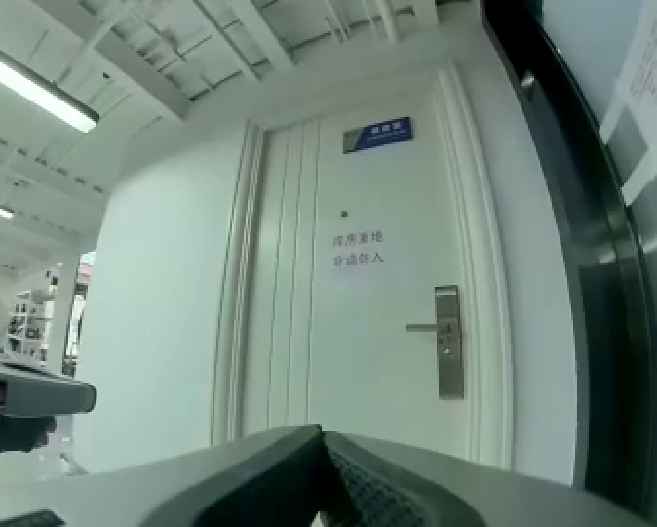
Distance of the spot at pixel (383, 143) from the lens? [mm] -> 1185 millimetres.
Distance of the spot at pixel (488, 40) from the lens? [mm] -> 1125 millimetres.
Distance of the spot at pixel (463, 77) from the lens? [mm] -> 1104 millimetres.
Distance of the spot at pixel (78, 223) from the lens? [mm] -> 3373 millimetres.
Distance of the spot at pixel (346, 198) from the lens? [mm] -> 1173 millimetres.
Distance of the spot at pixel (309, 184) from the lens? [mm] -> 1275 millimetres.
